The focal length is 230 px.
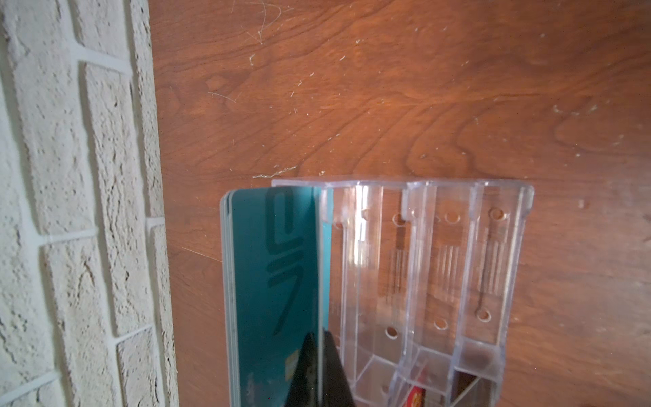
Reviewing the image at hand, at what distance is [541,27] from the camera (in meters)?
0.12

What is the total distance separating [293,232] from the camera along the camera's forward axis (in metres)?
0.09

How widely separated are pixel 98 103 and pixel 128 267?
180 millimetres

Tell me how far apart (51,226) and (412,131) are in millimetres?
345

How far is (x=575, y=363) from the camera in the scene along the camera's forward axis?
131 mm

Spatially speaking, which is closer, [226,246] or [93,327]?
[226,246]

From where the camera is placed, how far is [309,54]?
180 millimetres

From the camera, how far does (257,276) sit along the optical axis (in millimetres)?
85

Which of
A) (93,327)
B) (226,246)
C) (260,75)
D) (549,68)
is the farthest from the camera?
(93,327)

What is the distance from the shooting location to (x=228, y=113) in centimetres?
22.9

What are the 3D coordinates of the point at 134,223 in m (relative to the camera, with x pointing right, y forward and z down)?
(-0.233, 0.287, 0.013)

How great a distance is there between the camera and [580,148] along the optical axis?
119mm

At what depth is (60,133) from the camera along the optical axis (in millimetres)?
224

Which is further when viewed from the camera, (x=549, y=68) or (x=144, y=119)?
(x=144, y=119)

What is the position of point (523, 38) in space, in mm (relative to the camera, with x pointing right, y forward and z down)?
(110, 123, -88)

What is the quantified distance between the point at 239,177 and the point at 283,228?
0.16 meters

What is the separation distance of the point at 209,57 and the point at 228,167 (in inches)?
4.09
